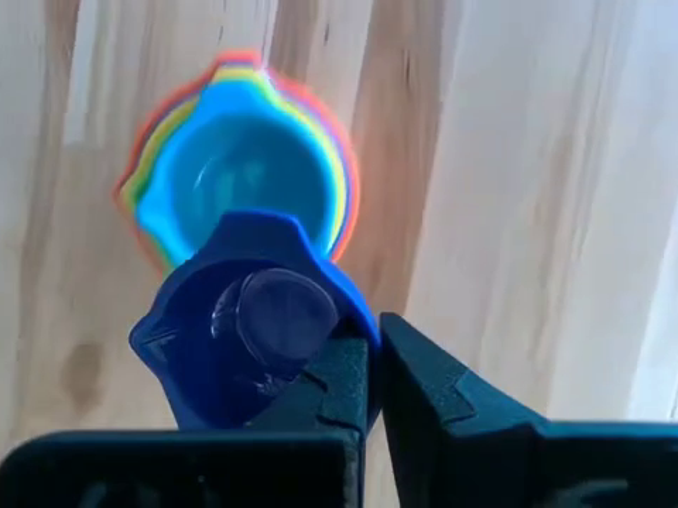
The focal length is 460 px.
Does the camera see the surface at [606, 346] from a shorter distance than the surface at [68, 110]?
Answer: no
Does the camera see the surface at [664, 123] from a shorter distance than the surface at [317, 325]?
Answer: no
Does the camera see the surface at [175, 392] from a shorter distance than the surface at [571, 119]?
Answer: yes
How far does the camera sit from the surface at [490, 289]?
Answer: 23.8 centimetres
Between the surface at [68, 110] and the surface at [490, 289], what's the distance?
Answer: 22.3 centimetres
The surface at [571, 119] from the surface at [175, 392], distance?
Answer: 22.5 centimetres
